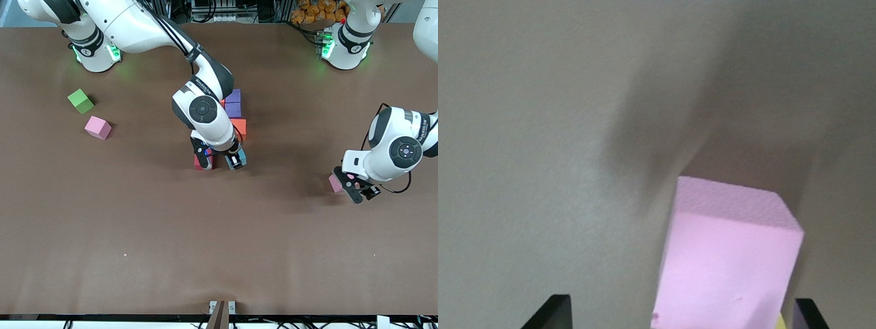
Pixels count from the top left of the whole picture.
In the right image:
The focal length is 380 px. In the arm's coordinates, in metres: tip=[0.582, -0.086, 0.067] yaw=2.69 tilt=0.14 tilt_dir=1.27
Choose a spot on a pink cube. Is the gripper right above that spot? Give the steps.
Pink cube: at (725, 260)
Going straight down, the gripper lands at: (683, 301)
Error right in the image ≈ 0.020 m
Error up in the image ≈ 0.021 m
Image right, in the arm's axes = (cos(yaw), sin(yaw)) = (cos(2.69), sin(2.69)) = (-0.900, 0.436)
Image up, in the arm's axes = (-sin(yaw), cos(yaw)) = (-0.436, -0.900)
Move = error right · image right + error up · image up = 0.020 · (-0.900, 0.436) + 0.021 · (-0.436, -0.900) = (-0.027, -0.010) m
New position = tip + move = (0.582, -0.086) + (-0.027, -0.010) = (0.555, -0.096) m
Distance to move = √((-0.027)² + (-0.010)²) = 0.029 m
Lined up (within 0.02 m)? 0.029 ≥ 0.02, so no
